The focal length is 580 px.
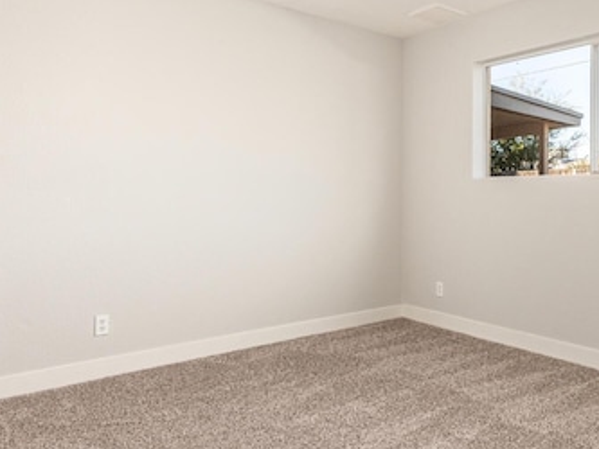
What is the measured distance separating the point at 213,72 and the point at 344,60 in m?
1.13

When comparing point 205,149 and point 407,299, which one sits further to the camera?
point 407,299

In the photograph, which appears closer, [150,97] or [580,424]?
[580,424]

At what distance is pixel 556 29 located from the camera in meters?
3.50

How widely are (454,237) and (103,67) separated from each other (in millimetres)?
2689

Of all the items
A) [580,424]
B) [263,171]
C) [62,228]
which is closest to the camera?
[580,424]

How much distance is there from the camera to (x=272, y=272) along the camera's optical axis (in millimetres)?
4312

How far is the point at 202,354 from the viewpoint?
4.03 meters

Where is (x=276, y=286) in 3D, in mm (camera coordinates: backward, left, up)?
(-4333, 144, -445)

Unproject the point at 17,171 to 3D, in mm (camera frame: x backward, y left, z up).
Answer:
(-3418, 1482, 297)

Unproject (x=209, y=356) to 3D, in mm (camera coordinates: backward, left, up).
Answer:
(-4013, 558, -859)

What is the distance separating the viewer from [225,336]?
4.13 metres

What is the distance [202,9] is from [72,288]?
192 cm

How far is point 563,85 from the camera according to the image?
3631mm

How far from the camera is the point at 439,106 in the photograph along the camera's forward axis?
4489 mm

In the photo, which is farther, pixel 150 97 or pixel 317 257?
pixel 317 257

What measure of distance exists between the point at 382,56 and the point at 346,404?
9.70ft

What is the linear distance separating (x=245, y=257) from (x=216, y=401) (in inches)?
48.7

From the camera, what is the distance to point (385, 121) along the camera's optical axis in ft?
15.8

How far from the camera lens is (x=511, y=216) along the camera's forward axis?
3.90 meters

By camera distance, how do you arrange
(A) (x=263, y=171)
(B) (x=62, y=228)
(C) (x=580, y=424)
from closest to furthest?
(C) (x=580, y=424) < (B) (x=62, y=228) < (A) (x=263, y=171)

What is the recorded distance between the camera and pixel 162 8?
378 centimetres

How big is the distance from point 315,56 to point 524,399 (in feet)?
9.42
